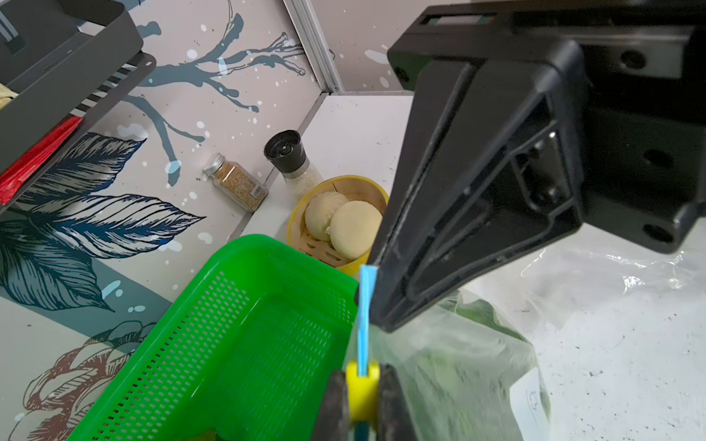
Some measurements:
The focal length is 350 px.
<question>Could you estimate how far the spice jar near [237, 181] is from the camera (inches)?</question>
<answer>Maybe 24.9in.</answer>
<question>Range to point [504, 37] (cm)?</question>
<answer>Around 9.6cm.</answer>
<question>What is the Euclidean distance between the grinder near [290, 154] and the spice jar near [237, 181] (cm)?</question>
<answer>I'd say 15.8cm.</answer>
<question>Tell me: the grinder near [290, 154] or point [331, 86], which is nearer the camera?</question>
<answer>The grinder near [290, 154] is in front.</answer>
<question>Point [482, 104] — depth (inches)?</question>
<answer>Roughly 3.7in.</answer>
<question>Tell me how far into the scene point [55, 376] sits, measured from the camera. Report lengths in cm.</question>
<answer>48.3cm, roughly.</answer>
